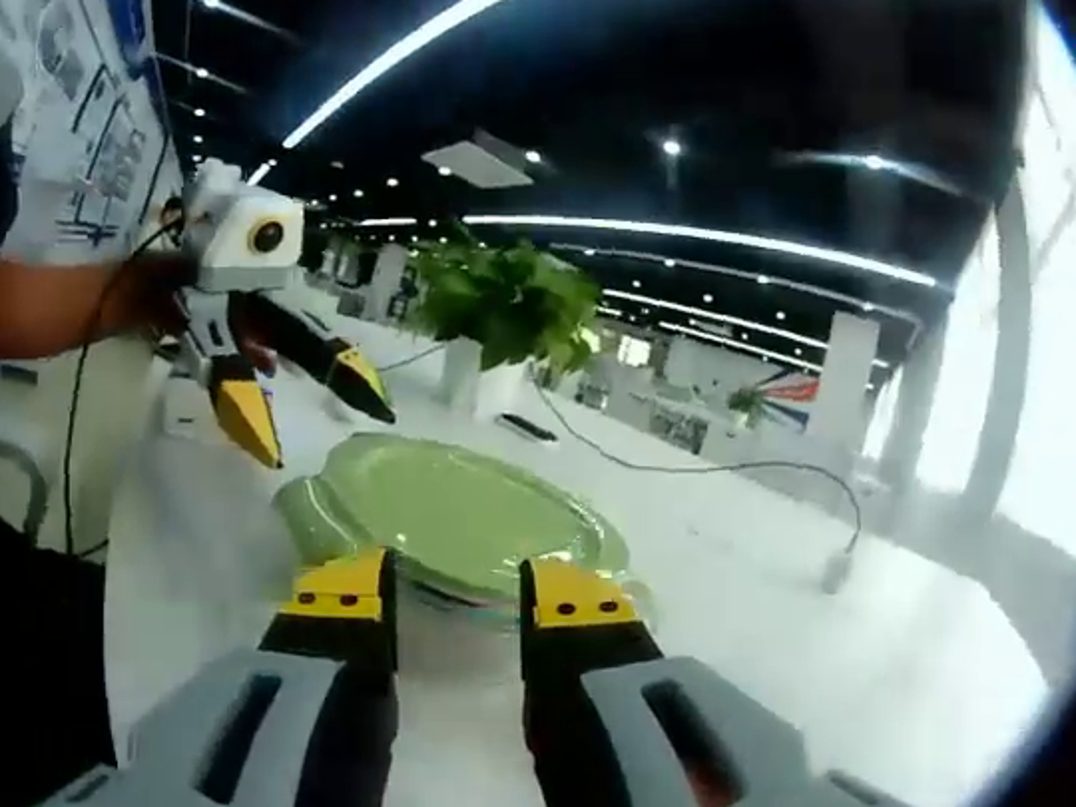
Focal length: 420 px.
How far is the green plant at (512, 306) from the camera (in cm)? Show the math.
Actual size ~ 26.3 cm
Edge pixels: (428, 290), (588, 322)
Size in pixels = sqrt((588 - 428)**2 + (322 - 290)**2) = 163 px
Depth = focal length * actual size / size in pixels = 420 * 26.3 / 163 = 67.8 cm
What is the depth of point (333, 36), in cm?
254.6
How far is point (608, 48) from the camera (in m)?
2.172
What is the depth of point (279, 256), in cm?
25.7
